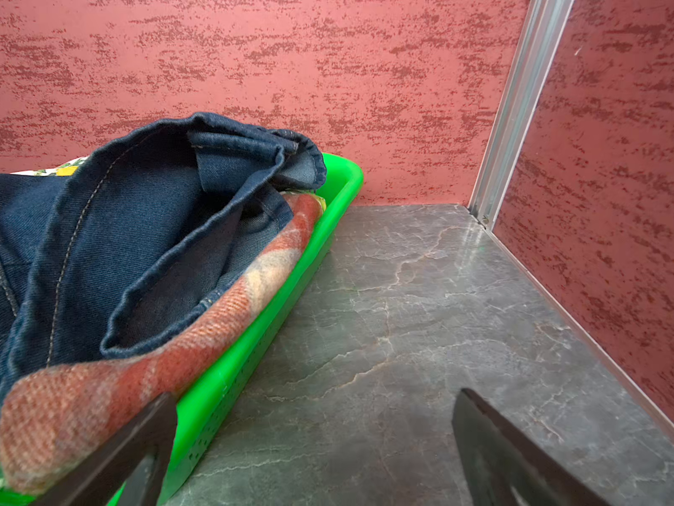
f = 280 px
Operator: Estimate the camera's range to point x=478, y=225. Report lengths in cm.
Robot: About 42.6 centimeters.
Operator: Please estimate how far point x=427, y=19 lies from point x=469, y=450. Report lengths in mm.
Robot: About 437 millimeters.
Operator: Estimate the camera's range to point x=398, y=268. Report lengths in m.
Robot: About 0.346 meters.
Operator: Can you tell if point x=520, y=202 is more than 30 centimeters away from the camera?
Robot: Yep.
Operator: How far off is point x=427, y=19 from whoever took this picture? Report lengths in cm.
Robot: About 36.5 centimeters.
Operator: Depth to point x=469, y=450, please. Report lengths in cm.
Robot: About 8.7 centimeters.
